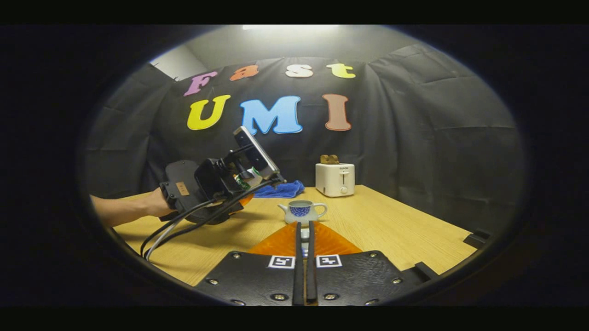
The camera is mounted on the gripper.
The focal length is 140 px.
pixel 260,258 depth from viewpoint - 2.6 inches
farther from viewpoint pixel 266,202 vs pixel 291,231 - Pixel 266,202
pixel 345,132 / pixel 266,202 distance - 23.9 inches
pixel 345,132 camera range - 28.9 inches
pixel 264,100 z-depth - 27.8 inches
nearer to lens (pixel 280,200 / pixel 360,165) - Pixel 280,200
